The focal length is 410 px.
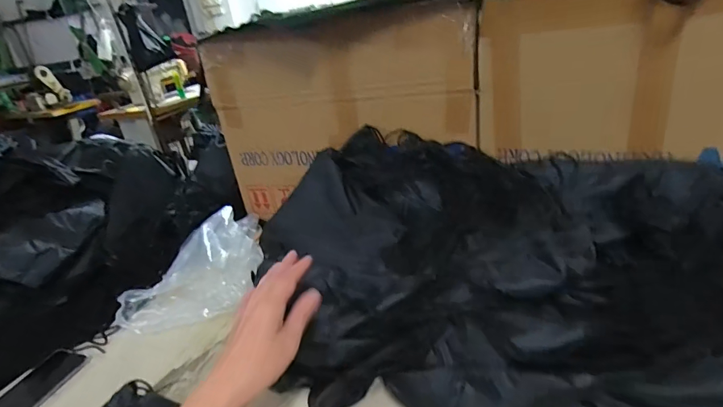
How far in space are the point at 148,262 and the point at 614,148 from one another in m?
0.924

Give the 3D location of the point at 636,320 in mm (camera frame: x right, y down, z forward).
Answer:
(318, 136, 474)

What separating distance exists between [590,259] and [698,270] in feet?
0.512

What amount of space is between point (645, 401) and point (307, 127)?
720mm

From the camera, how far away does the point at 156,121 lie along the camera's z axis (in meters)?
2.563

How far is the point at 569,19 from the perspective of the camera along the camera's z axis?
0.622m

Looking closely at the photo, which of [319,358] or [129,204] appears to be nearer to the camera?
[319,358]

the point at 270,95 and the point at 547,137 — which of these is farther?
the point at 270,95

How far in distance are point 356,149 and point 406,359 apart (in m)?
0.487

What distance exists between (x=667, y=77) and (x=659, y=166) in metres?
0.137

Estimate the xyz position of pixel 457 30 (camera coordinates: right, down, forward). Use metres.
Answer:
(0.168, -0.301, 0.716)

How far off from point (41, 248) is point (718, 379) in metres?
1.074

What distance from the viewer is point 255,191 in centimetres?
100.9

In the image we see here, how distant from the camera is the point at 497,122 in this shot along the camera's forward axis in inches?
29.93

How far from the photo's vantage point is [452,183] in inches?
30.88

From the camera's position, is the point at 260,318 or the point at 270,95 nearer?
the point at 260,318

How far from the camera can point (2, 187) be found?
3.026 ft

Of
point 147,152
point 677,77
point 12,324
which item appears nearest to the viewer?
point 677,77

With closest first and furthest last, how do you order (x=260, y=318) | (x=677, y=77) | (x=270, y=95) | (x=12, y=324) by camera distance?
1. (x=260, y=318)
2. (x=677, y=77)
3. (x=12, y=324)
4. (x=270, y=95)

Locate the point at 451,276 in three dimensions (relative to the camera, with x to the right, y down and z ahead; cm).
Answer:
(11.5, 9.4, 52.8)

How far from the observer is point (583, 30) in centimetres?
62.0

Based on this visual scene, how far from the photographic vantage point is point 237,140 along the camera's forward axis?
94.5 centimetres

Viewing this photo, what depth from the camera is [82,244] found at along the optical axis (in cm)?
88.9
